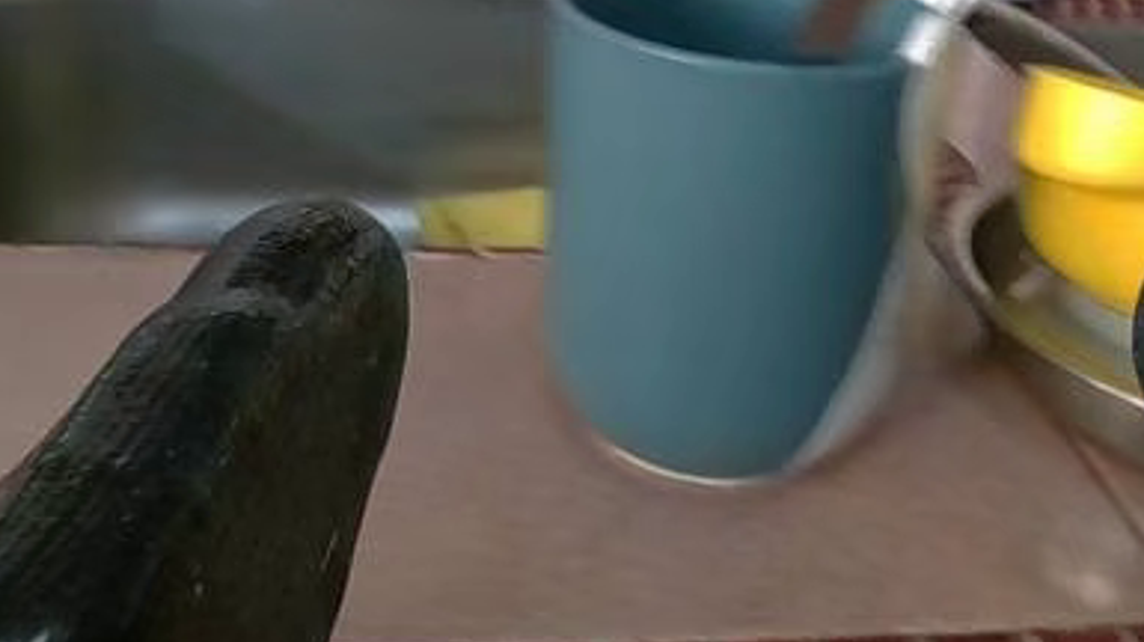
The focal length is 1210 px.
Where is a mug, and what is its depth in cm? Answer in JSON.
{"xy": [717, 218], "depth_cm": 21.4}
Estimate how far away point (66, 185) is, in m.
0.592
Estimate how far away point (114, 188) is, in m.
0.610
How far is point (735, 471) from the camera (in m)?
0.242
